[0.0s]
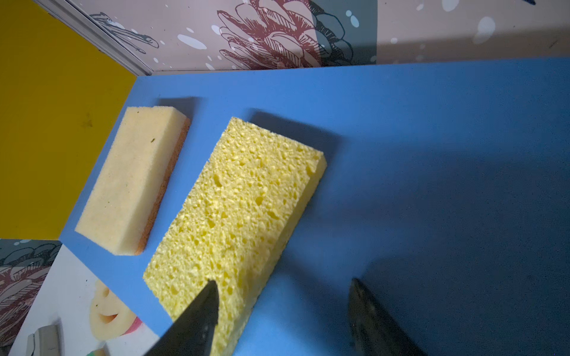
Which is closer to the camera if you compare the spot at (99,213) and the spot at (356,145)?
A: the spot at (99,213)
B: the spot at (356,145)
B
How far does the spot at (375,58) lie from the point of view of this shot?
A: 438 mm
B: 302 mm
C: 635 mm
B
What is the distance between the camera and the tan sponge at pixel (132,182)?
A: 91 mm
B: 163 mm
B
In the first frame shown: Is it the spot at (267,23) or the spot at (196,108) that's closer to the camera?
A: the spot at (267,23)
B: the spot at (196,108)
B
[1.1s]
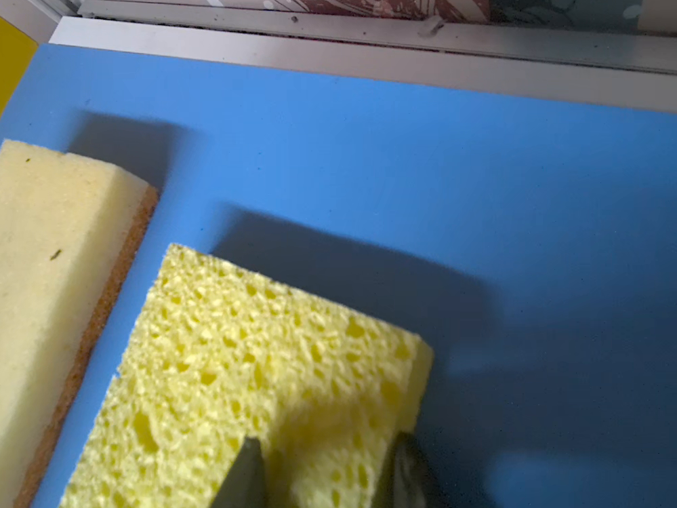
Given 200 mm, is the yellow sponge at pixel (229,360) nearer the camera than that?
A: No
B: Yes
B
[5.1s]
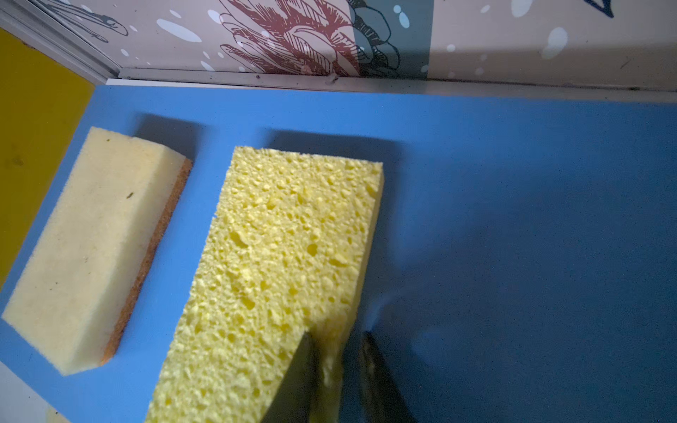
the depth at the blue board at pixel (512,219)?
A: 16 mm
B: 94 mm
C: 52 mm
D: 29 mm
B
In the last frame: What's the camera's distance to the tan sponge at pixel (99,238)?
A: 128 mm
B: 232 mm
A
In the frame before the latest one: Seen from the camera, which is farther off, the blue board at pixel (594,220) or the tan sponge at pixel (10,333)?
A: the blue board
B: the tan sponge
B
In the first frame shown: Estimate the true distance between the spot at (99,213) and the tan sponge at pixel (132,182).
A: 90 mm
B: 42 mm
B
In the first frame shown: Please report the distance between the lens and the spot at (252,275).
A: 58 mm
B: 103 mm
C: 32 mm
B
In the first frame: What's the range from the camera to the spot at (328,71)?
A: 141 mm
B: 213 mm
A
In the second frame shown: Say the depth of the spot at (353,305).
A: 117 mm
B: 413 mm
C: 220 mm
A
